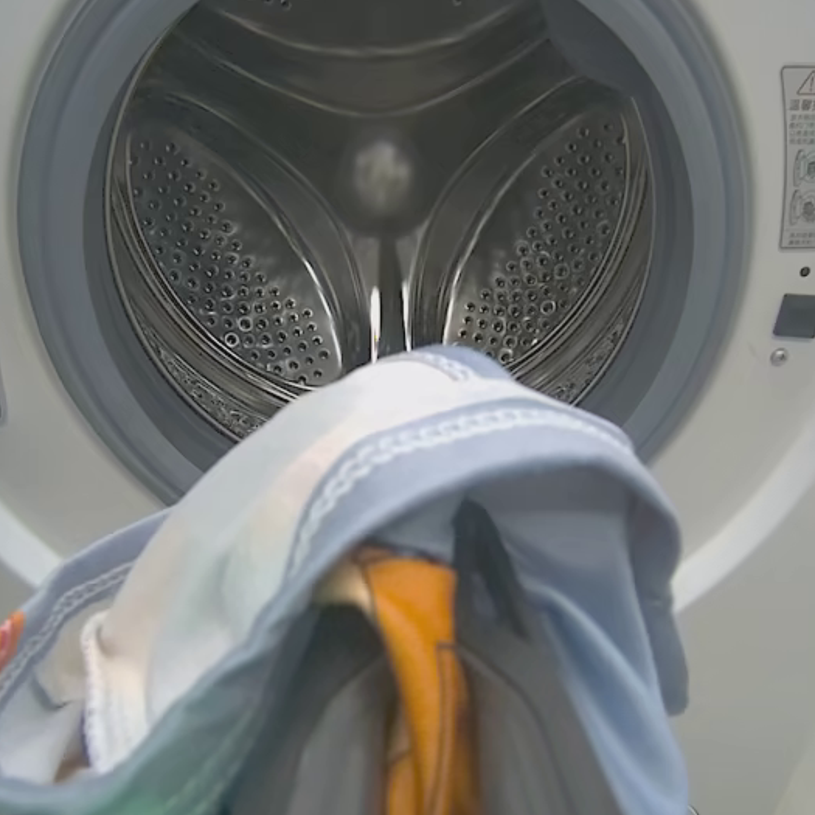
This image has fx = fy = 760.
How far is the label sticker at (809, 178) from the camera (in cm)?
33.2
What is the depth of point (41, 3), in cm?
28.7
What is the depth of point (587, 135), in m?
0.58
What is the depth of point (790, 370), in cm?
37.6
